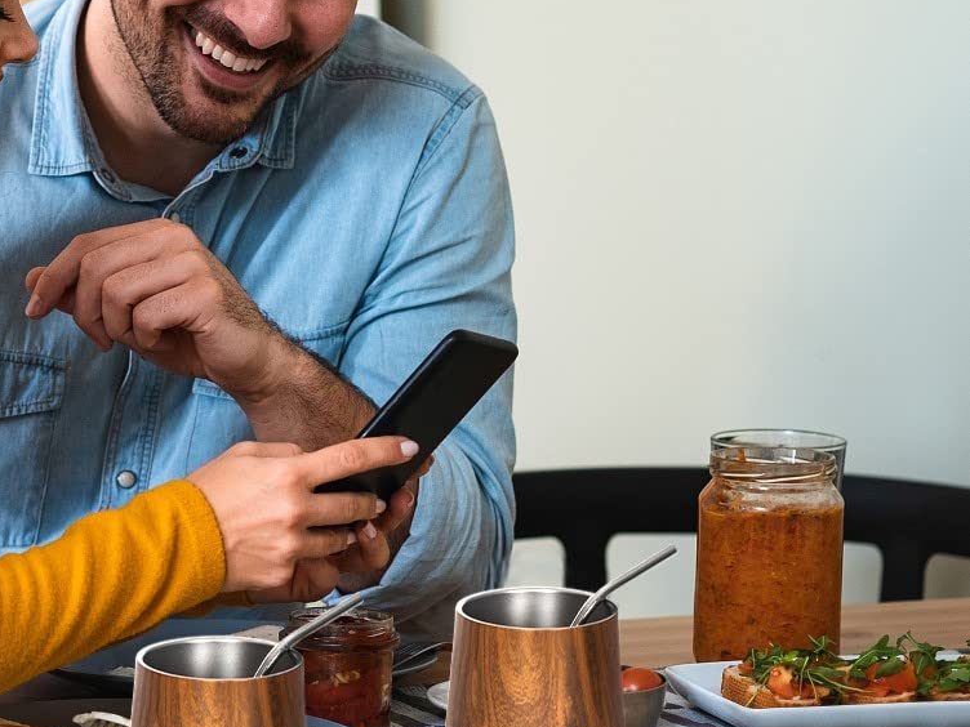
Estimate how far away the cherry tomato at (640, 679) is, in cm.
188.4
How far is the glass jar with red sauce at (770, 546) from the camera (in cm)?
203.2
